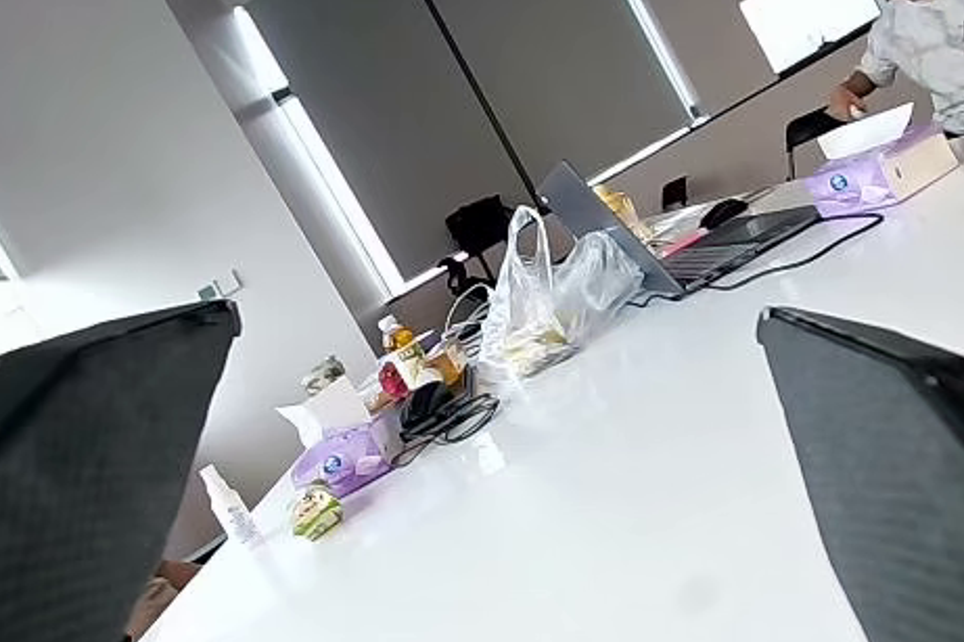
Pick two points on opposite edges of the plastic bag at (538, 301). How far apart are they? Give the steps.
Actual size ≈ 17.3 cm
Edge pixels: (493, 289), (606, 319)
Apparent size = sqrt((606 - 493)^2 + (319 - 289)^2) = 117 px
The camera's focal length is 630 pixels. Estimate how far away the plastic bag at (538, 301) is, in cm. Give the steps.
Depth = focal length * actual size / apparent size = 630 * 17.3 / 117 = 93.2 cm
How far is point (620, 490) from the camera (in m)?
0.441
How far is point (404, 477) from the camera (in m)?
0.759
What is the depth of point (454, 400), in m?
0.949
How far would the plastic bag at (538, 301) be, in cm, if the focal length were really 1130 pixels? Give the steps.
Depth = focal length * actual size / apparent size = 1130 * 17.3 / 117 = 167.1 cm
